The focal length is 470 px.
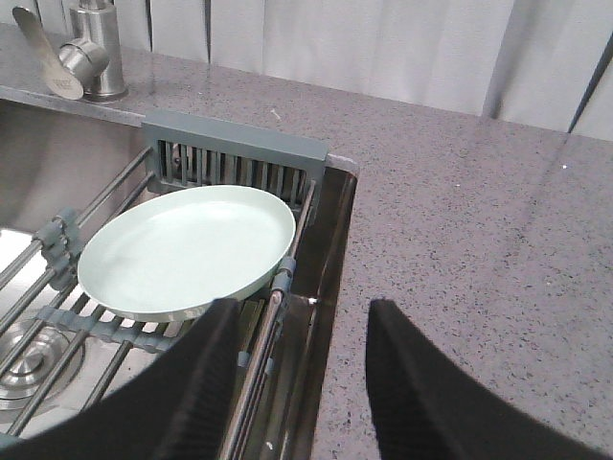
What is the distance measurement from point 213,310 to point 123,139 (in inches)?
17.98

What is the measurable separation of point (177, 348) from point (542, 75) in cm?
60.8

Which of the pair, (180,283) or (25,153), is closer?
(180,283)

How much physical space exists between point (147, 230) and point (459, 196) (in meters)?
0.30

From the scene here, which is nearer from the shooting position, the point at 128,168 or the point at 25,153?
the point at 128,168

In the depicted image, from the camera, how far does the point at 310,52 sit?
617mm

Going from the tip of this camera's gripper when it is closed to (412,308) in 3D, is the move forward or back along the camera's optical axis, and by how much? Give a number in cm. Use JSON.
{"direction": "forward", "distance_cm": 20.8}

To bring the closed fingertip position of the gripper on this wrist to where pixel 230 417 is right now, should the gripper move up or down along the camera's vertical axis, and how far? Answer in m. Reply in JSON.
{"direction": "down", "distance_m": 0.084}

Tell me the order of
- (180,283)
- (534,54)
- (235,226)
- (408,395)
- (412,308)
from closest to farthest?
(408,395) < (412,308) < (180,283) < (235,226) < (534,54)

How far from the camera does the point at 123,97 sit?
533mm

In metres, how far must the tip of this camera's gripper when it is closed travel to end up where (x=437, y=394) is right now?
0.05

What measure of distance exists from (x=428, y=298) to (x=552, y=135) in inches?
14.65

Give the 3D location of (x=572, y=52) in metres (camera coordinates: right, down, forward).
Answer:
(0.307, -0.187, 0.554)

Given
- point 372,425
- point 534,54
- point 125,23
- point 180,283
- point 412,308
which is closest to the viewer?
point 372,425

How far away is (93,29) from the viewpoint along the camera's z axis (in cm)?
47.6

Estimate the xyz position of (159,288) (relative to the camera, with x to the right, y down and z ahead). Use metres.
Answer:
(-0.118, 0.061, 0.388)

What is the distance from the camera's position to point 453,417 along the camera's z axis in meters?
0.07

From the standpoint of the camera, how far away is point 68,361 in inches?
13.19

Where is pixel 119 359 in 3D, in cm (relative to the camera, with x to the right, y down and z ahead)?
(-13.2, 10.4, 34.1)

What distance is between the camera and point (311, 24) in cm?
59.8

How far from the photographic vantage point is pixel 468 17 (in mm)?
556

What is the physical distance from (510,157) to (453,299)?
0.857 ft

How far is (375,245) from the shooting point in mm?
380

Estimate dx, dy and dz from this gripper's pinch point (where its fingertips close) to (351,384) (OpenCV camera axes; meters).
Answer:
(0.026, 0.068, 0.154)

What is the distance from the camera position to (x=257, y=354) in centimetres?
30.0

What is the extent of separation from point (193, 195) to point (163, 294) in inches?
5.09

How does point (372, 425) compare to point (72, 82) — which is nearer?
point (372, 425)
